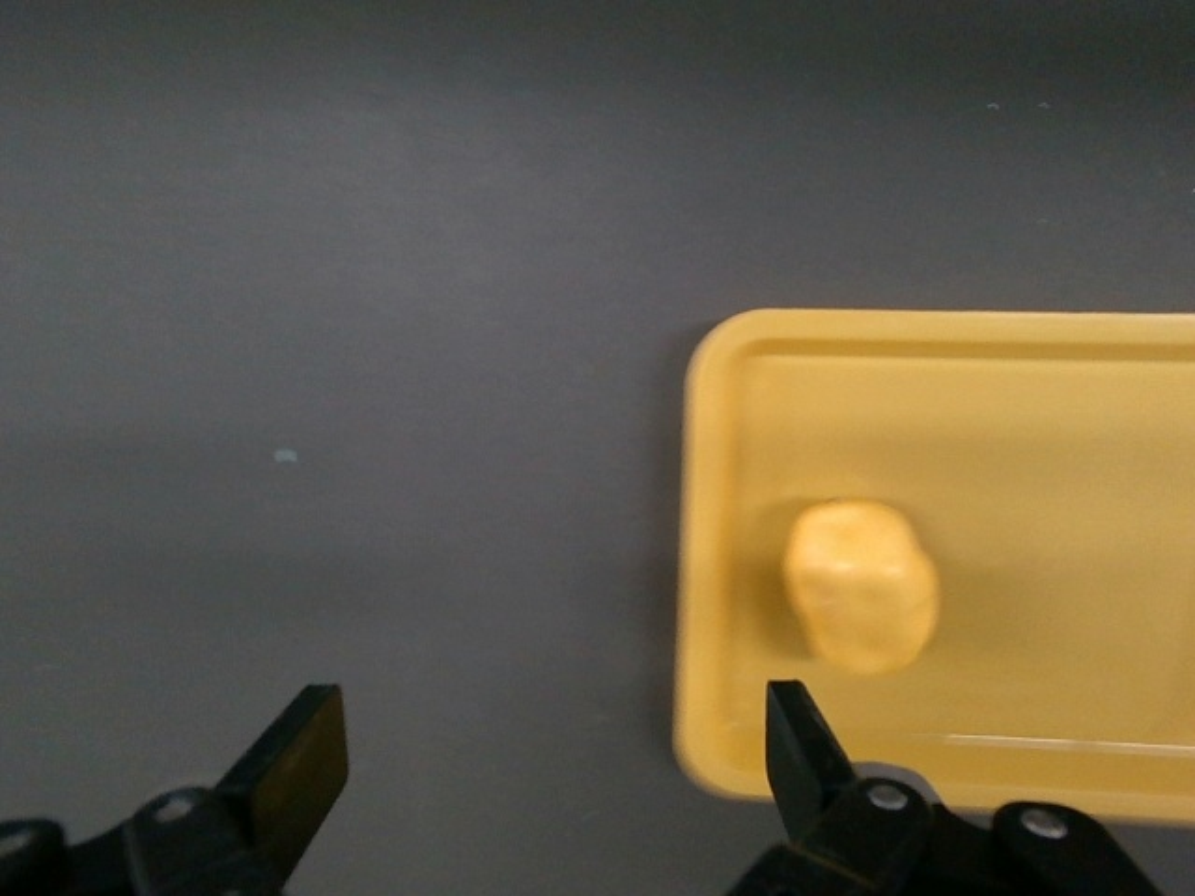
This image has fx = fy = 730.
Width of the tan-yellow potato greater than 12 centimetres? Answer yes or no.
=> No.
Next, the distance between the tan-yellow potato at column 859, row 590 and the orange-yellow tray at column 1044, row 430. No need to be exact. Write numbers in words.
=> Thirteen centimetres.
Can you tell how far the orange-yellow tray is from the camera? No need to be exact. Write numbers in words.
=> Thirty-seven centimetres.
Estimate depth: the tan-yellow potato. No need to be exact. Write numbers in words.
=> Thirty-four centimetres.
